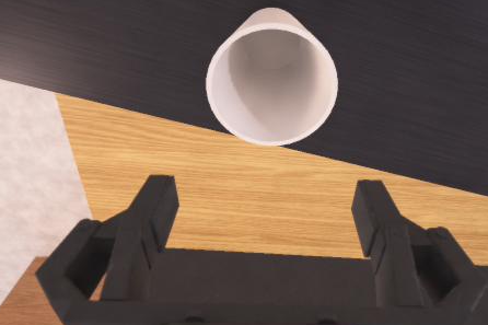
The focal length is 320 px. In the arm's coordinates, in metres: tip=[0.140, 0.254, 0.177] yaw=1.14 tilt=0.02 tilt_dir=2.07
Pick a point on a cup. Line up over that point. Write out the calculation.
Cup: at (271, 80)
Where the gripper would land: (268, 62)
Offset right in the image ≈ 0.004 m
Offset up in the image ≈ -0.008 m
Image right, in the arm's axes = (cos(yaw), sin(yaw)) = (cos(1.14), sin(1.14)) = (0.418, 0.909)
Image up, in the arm's axes = (-sin(yaw), cos(yaw)) = (-0.909, 0.418)
Move = offset right × image right + offset up × image up = 0.004 × (0.418, 0.909) + (-0.008) × (-0.909, 0.418) = (0.009, 0.000) m
Target = tip + move = (0.140, 0.254) + (0.009, 0.000) = (0.149, 0.254) m
Length of the move = √(0.009² + 0.000²) = 0.009 m
Lined up to begin with (within 0.02 m)? 0.009 < 0.02, so yes
